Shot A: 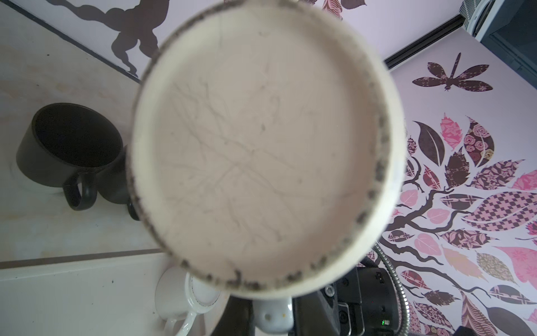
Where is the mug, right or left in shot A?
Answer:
left
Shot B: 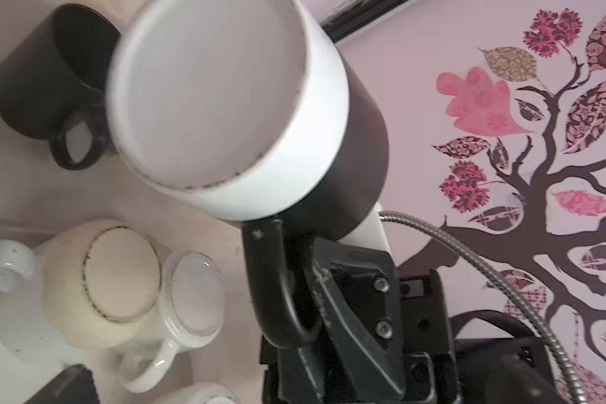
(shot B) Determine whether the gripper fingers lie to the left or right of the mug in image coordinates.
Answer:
right
